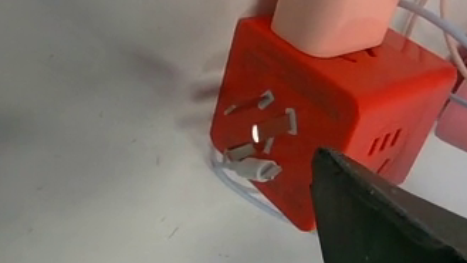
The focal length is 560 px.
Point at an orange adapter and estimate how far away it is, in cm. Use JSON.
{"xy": [369, 103], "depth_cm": 17.1}
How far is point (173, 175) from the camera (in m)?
0.23
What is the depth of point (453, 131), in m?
0.32
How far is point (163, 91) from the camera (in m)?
0.20
